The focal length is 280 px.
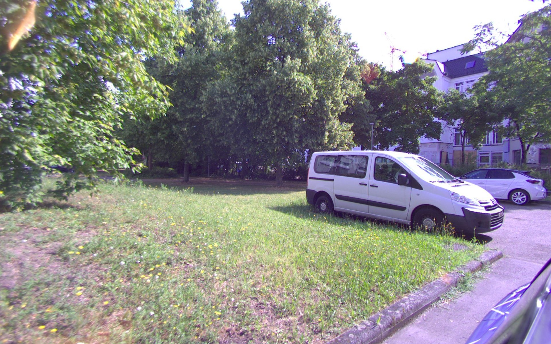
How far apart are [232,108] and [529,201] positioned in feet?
48.3

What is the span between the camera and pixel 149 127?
18.9 meters

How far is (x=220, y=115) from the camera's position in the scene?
56.9 ft

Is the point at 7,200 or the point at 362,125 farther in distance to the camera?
the point at 362,125

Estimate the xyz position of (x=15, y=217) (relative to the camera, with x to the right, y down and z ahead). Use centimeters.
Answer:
(-334, 62, 372)

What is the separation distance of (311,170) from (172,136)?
12.9 m

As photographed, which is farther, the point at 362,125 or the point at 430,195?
the point at 362,125

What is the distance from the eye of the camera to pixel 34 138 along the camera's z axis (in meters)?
4.36

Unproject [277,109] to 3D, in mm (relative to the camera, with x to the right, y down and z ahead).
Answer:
(277, -2821, 14184)

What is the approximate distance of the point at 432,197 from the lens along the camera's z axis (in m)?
5.91

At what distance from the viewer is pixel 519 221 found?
25.4 ft

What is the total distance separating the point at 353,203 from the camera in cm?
741

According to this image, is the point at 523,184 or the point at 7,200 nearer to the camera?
the point at 7,200

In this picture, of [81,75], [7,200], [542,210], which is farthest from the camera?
[542,210]

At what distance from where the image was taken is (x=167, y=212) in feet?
17.6

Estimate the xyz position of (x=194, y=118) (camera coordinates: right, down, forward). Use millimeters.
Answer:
(-4886, -3059, 17928)

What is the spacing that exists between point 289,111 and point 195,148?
7.50m

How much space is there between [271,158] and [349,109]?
9.64m

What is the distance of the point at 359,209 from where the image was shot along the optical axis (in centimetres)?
729

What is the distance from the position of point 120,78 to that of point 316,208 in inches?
254

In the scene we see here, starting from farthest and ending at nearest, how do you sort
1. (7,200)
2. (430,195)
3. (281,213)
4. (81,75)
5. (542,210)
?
(542,210) > (281,213) > (430,195) > (7,200) > (81,75)

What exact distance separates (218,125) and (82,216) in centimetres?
1399

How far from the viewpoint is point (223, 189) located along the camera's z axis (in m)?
16.5
